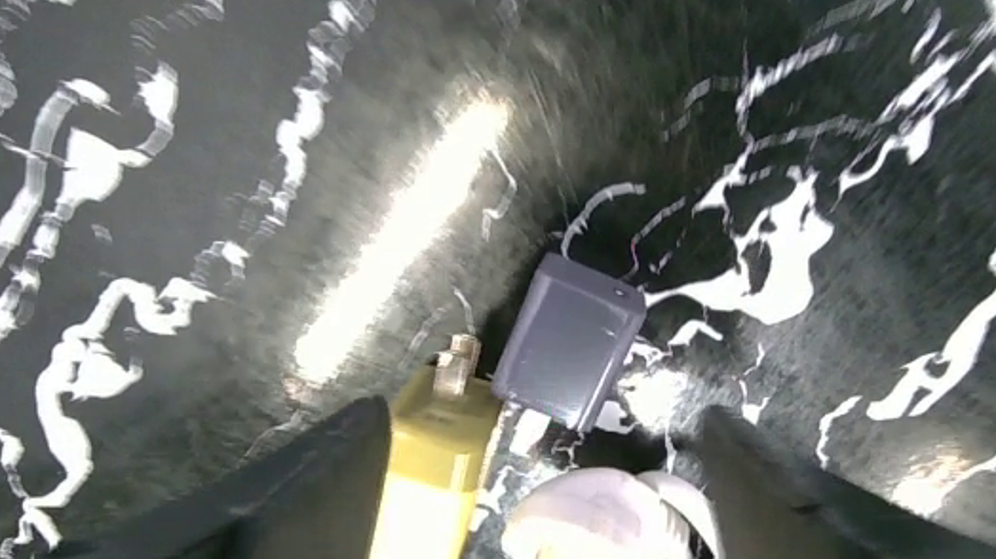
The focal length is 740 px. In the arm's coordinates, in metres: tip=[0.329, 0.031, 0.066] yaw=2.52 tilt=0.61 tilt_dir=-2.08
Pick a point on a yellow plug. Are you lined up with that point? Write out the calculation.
Yellow plug: at (443, 415)
Where the gripper would land if lowered vertically: (555, 379)
Error right in the picture ~ -0.027 m
Error up in the picture ~ -0.011 m
Picture right, in the arm's axes = (cos(yaw), sin(yaw)) = (cos(2.52), sin(2.52)) = (-0.813, 0.582)
Picture up, in the arm's axes = (-sin(yaw), cos(yaw)) = (-0.582, -0.813)
Move = error right * picture right + error up * picture up = -0.027 * (-0.813, 0.582) + (-0.011) * (-0.582, -0.813) = (0.028, -0.007) m
Target = tip + move = (0.329, 0.031) + (0.028, -0.007) = (0.357, 0.024) m
Distance to move = sqrt(0.028**2 + (-0.007)**2) = 0.029 m
Lined up (within 0.02 m)? 0.029 >= 0.02, so no
